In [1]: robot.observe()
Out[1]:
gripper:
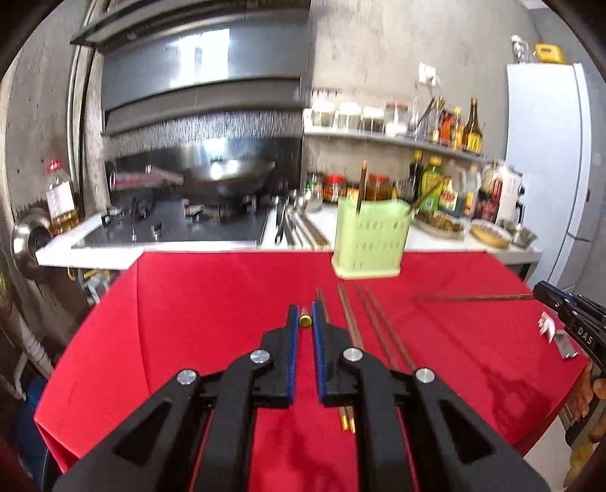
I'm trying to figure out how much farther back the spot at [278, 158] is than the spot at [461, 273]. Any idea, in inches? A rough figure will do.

15 inches

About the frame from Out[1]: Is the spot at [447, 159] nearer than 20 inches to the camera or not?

No

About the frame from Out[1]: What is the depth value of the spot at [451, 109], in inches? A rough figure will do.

27 inches

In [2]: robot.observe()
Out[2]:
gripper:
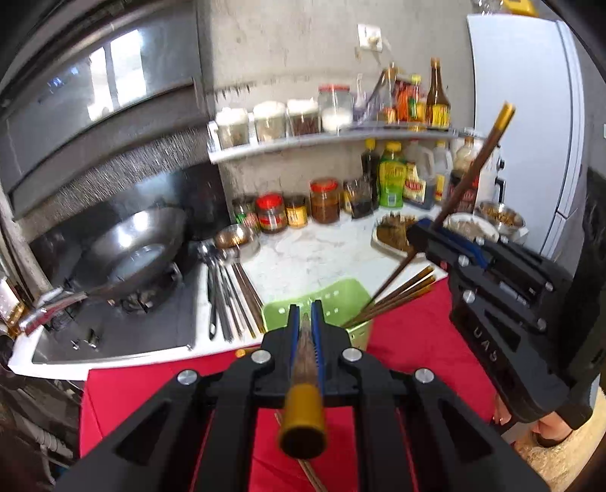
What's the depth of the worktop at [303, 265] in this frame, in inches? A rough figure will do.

23 inches

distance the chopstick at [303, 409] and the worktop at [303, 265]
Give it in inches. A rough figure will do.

21 inches

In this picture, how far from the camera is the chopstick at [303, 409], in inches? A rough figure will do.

2 inches

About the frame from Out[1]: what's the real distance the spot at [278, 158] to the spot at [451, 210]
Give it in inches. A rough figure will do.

30 inches

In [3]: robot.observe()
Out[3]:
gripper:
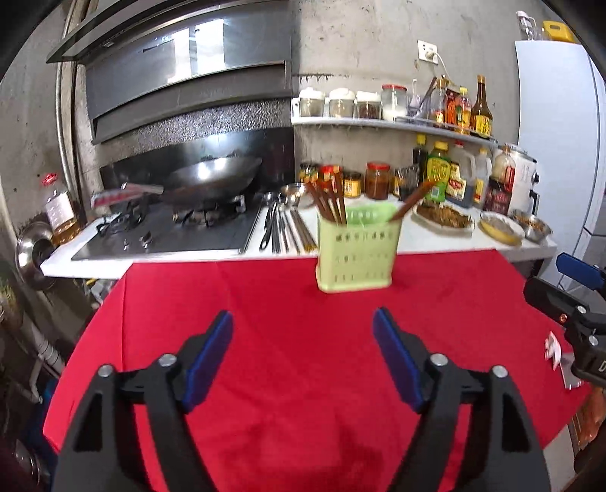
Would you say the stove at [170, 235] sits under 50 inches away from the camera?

Yes

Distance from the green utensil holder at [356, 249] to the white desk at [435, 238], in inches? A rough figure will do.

13 inches

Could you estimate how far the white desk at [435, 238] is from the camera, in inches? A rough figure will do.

22 inches

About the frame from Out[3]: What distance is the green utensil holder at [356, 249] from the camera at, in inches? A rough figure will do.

15 inches

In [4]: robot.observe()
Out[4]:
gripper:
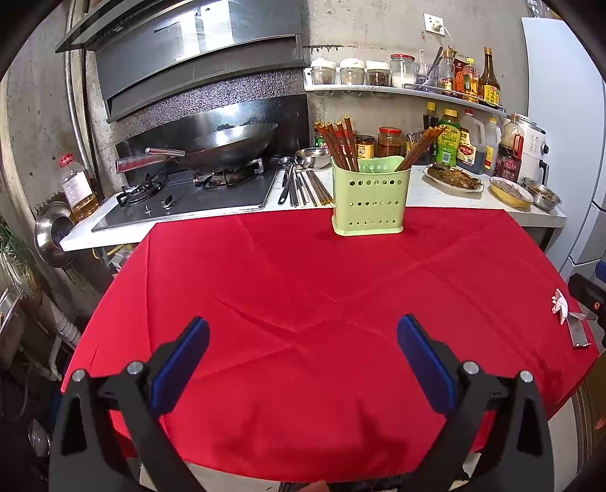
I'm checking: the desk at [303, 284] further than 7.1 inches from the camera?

Yes

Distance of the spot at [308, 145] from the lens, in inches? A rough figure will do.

33 inches

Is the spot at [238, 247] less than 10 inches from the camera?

No

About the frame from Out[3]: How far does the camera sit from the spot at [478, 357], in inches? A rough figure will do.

10 inches

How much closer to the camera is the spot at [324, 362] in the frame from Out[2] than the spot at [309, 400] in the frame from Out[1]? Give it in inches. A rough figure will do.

6 inches

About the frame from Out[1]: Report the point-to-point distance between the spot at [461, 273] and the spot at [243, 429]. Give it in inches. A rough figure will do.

22 inches

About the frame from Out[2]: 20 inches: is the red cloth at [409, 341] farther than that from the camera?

No

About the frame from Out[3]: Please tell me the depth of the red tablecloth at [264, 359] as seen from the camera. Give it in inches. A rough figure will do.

12 inches

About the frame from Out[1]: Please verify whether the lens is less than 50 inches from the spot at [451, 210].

Yes

